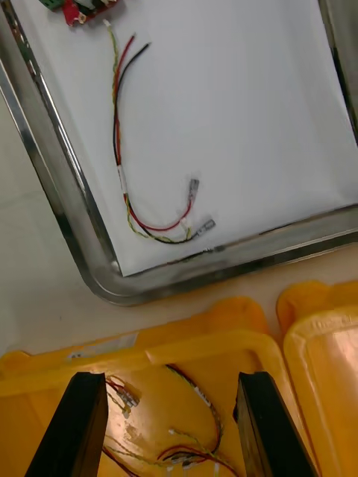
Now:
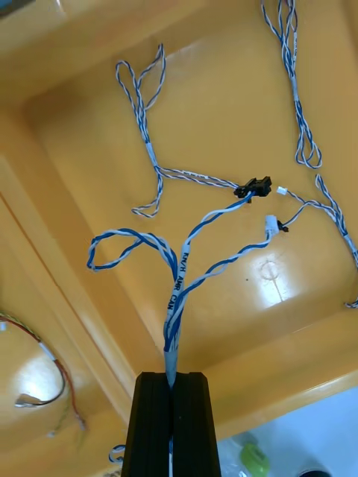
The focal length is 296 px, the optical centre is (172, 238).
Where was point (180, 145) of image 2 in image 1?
out of view
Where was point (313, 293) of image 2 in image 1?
out of view
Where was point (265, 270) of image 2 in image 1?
out of view
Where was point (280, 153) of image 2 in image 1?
out of view
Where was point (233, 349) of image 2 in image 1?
out of view
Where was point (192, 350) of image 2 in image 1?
out of view
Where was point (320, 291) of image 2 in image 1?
out of view
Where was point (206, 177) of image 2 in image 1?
out of view
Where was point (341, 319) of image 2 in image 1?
out of view
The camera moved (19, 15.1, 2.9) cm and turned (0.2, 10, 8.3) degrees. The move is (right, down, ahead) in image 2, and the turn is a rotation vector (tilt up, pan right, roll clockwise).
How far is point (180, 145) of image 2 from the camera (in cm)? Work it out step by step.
Same point in image 1: out of view, so can't triangulate
Estimated depth: about 24.8 cm
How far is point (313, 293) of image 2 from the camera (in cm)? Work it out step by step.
Same point in image 1: out of view, so can't triangulate
Estimated depth: about 28.5 cm
